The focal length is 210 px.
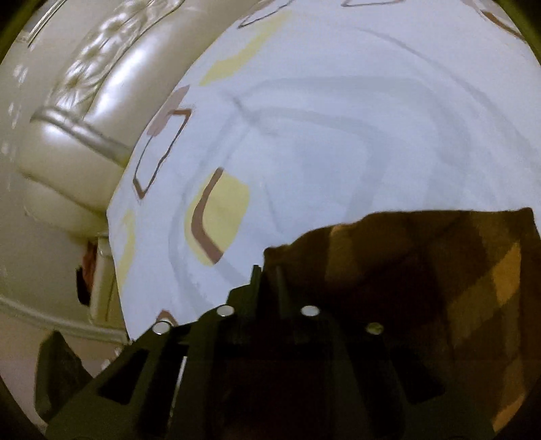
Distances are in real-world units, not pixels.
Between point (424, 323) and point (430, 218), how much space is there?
0.181 feet

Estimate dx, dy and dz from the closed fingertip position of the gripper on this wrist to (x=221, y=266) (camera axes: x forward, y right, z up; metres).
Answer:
(0.049, -0.044, -0.005)

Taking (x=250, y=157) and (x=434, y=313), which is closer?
(x=434, y=313)

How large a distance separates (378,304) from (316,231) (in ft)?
0.20

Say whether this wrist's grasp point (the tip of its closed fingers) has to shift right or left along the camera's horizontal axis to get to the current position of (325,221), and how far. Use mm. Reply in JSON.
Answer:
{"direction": "right", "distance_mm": 34}

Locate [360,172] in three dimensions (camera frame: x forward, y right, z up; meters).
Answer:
(0.125, 0.059, 0.030)

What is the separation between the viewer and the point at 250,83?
266 mm

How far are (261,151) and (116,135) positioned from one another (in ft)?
2.20

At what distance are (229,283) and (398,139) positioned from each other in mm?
169

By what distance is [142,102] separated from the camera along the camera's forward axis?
1.796 ft

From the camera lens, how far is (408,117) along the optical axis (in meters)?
0.11

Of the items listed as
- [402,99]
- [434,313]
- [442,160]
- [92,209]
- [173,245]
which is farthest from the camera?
[92,209]

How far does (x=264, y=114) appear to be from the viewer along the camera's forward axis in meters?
0.21

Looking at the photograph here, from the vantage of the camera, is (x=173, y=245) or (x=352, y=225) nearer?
(x=352, y=225)

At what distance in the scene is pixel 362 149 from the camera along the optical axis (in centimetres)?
12.8

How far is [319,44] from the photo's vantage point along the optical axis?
20.4 centimetres

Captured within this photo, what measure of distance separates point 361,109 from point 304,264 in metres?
0.13

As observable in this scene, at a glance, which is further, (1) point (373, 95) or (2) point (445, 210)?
(1) point (373, 95)

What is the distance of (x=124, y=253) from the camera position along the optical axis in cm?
38.6

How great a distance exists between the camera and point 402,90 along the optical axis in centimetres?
11.7

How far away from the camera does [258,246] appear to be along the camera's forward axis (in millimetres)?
159

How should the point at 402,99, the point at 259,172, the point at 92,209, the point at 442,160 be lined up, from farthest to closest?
the point at 92,209, the point at 259,172, the point at 402,99, the point at 442,160

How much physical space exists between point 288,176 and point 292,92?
11.1cm

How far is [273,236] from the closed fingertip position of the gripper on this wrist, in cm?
3.4

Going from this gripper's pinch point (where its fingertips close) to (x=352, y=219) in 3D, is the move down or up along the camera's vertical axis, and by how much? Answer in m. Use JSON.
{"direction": "up", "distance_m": 0.036}

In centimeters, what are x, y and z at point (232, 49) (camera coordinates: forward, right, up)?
(42.4, -10.3, 45.7)

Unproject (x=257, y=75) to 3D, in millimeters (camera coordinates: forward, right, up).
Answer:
(264, -19, 217)
